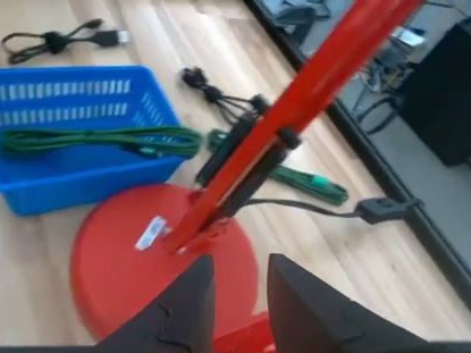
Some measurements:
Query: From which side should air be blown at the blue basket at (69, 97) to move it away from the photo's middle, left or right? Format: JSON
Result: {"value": "right"}
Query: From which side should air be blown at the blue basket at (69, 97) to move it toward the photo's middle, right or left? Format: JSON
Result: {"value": "left"}
